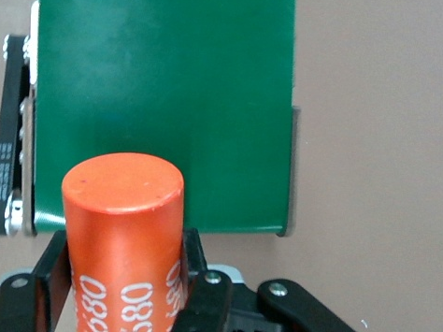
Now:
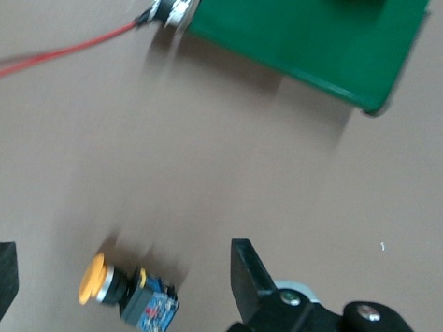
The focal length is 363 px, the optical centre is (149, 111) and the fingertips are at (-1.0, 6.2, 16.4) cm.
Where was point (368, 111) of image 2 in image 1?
[279, 234]
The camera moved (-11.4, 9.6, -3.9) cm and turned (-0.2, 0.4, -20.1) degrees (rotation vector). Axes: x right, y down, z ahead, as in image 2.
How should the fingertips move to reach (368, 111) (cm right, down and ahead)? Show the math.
In image 1: (279, 234)
Lens distortion: small
Without the rotation = (279, 234) rotated by (0.2, -0.4, 20.1) degrees = (226, 269)
Parallax in y = 269 - 111 = 158 px
Pixels from centre = 269 - 111 = 158 px
Depth = (focal length * move down - pixels from centre * move ahead) / parallax = (363 * 9.6 - 158 * (-3.9)) / 158 = (3484.8 - (-616.2)) / 158 = 4101 / 158 = 26.0 cm
Right of the camera ≈ 15.9 cm
Down from the camera ≈ 0.0 cm
Offset = (right, down, depth) - fingertips = (15.9, 0.0, 26.0) - (-1.0, 6.2, 16.4) = (16.9, -6.2, 9.6) cm
Is that point where the fingertips would close? no
